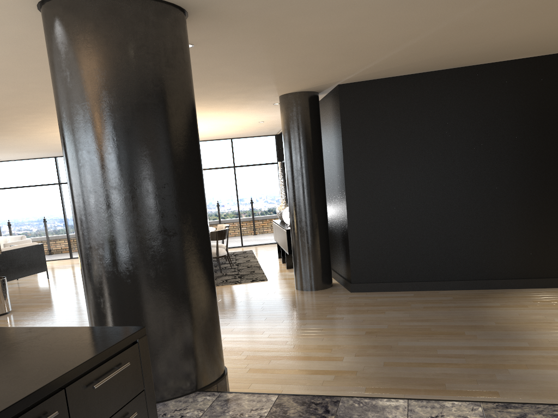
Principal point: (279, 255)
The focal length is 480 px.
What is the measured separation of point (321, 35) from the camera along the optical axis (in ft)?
13.0

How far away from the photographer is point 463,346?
13.9 feet

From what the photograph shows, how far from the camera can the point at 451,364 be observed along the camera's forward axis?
387 centimetres

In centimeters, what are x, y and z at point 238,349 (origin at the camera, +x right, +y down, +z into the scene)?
(-39, 92, 468)

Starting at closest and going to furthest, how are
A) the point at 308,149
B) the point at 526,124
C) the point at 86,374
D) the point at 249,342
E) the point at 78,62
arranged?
the point at 86,374 → the point at 78,62 → the point at 249,342 → the point at 526,124 → the point at 308,149

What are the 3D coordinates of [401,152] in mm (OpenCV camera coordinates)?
(1546, -1296, 6080)

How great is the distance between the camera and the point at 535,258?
231 inches

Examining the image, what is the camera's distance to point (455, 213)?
19.8 feet

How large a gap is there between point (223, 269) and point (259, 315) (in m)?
3.45

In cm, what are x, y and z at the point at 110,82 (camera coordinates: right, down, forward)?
(-99, -102, 283)

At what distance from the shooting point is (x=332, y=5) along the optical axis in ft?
10.8

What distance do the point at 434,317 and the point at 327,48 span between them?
293 cm

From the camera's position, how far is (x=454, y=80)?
578cm

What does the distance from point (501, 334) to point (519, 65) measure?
128 inches

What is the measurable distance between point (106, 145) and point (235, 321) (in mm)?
3176

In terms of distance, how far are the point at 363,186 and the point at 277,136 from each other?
6117mm

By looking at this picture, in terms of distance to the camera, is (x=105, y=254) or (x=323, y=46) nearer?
(x=105, y=254)

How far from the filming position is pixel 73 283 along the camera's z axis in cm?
916

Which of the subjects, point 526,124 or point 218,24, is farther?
point 526,124

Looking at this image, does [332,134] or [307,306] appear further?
[332,134]

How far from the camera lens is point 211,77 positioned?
16.9ft

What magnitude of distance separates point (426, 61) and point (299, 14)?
95.6 inches

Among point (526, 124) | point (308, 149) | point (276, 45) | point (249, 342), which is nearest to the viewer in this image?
point (276, 45)
